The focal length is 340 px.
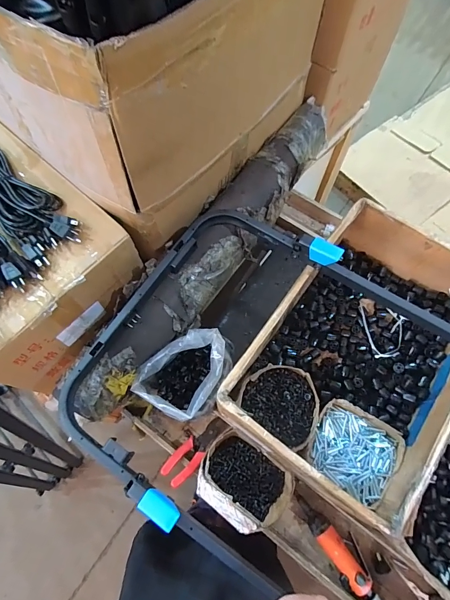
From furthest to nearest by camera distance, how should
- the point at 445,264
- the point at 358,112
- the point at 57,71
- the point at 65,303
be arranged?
the point at 358,112, the point at 445,264, the point at 65,303, the point at 57,71

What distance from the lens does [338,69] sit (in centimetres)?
78.7

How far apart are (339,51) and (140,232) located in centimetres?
57.1

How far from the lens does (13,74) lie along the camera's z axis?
0.476m

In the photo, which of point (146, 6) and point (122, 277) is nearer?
point (146, 6)

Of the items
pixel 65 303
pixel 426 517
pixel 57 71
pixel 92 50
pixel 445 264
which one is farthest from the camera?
pixel 445 264

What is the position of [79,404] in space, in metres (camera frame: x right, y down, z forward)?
(-0.245, 0.177, 0.562)

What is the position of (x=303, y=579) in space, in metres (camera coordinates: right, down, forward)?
(0.251, 0.904, 1.077)

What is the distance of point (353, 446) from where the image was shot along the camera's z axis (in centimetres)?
64.2

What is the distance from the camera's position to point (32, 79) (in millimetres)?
452

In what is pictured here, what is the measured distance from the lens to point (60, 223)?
59.1 centimetres

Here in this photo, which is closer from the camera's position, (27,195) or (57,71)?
(57,71)

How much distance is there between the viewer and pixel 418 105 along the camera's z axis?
1940 millimetres

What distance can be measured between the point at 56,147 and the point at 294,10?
1.468 feet

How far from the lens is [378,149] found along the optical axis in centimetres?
179.2

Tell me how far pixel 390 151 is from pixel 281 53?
1.416 meters

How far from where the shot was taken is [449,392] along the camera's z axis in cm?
61.5

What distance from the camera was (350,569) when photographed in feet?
2.053

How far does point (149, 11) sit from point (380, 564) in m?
0.952

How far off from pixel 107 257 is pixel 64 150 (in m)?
0.178

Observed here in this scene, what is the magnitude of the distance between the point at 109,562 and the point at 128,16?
4.950 feet

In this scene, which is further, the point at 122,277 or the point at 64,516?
the point at 64,516

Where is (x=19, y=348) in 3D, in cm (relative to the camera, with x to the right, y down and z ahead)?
(-34.4, 8.2, 55.8)
